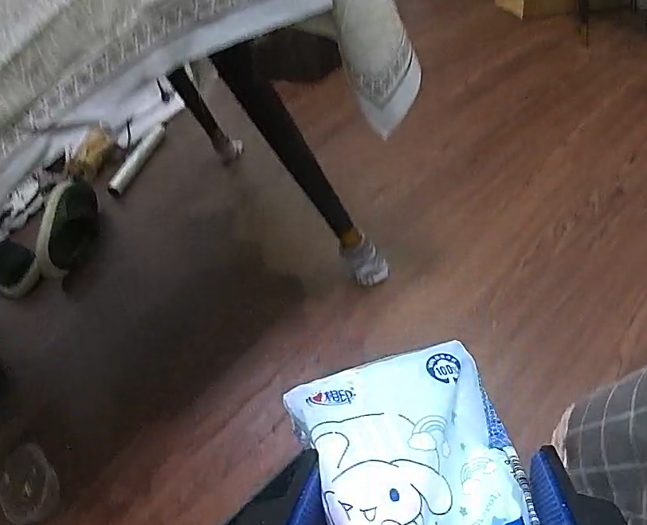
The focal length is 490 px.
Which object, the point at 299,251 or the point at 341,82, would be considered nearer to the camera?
the point at 299,251

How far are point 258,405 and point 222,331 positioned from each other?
6.08 inches

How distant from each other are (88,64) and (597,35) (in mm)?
1288

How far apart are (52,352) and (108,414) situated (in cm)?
25.8

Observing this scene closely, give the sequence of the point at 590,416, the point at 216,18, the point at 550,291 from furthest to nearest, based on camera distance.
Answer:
the point at 550,291 > the point at 216,18 > the point at 590,416

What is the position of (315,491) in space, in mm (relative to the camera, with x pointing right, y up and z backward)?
(-3, -51, -103)

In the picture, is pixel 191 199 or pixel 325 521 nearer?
pixel 325 521

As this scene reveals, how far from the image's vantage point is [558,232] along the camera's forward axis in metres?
0.69

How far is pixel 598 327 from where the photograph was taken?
57.1cm

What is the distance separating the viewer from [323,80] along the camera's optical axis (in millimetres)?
1244

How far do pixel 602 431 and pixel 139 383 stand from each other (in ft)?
2.28

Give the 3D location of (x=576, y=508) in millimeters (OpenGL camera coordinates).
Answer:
(49, -49, -78)

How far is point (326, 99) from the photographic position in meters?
1.16

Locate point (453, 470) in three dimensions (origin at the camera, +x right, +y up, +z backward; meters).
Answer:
(0.029, -0.049, -0.104)

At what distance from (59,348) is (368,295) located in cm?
64.2

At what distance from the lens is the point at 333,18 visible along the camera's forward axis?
399mm

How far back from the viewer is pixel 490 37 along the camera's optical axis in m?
1.20

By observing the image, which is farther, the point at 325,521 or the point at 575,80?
the point at 575,80

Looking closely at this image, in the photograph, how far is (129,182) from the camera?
1.20m

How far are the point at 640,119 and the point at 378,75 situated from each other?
0.71 m

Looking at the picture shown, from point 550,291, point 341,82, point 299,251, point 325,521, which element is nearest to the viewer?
point 325,521

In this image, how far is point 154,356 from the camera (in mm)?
779

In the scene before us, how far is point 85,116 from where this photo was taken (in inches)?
13.03
